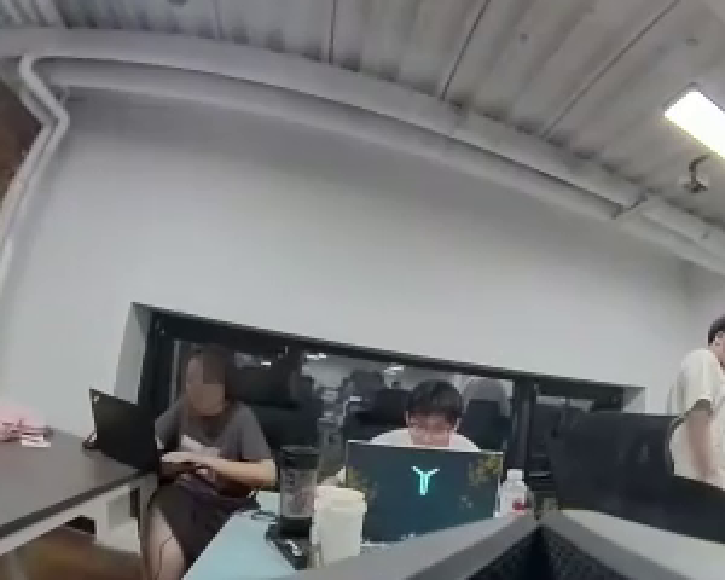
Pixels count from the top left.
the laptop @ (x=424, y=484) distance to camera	0.73 m
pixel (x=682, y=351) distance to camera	2.24 m
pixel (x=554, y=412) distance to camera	2.21 m
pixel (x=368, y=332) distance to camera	2.16 m
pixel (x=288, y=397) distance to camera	1.87 m
